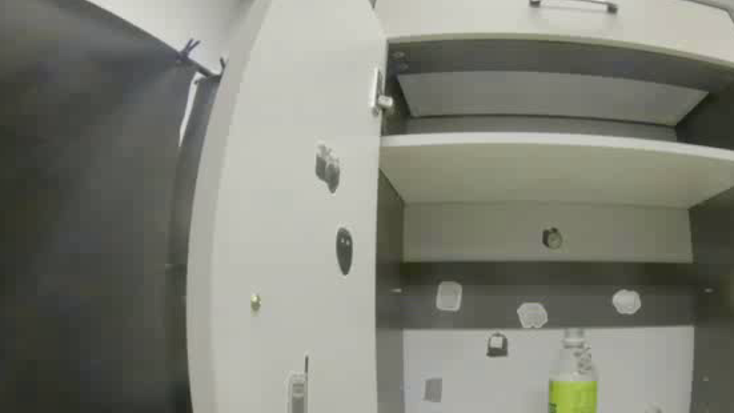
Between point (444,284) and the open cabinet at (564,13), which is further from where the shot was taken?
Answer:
Point (444,284).
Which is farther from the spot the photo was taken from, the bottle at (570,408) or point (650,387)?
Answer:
Probably point (650,387).
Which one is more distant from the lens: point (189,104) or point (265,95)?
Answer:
That's point (189,104).
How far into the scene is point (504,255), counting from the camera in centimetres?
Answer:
That's 59.9 cm.
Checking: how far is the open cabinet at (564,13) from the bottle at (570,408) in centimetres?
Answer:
Roughly 53.0 cm.
